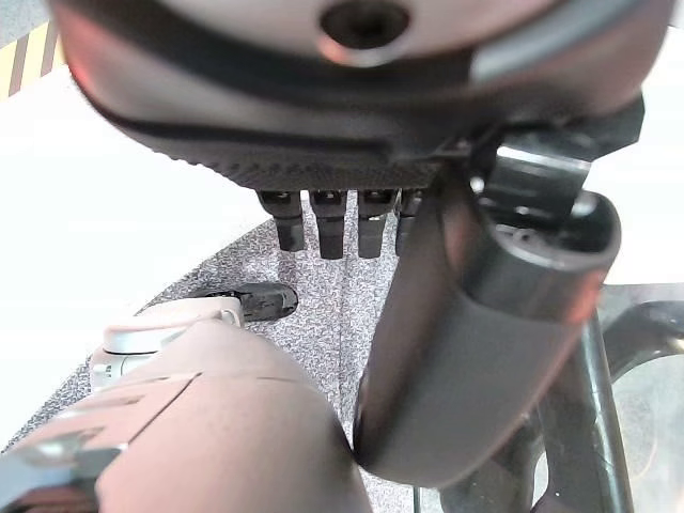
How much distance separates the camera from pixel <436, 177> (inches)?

2.5

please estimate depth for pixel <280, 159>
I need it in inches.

2.6

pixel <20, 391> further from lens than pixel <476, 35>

yes

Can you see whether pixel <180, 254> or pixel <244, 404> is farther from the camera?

pixel <180, 254>

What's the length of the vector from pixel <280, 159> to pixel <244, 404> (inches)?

3.2

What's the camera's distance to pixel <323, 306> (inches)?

25.0

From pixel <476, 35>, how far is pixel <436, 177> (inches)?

1.0

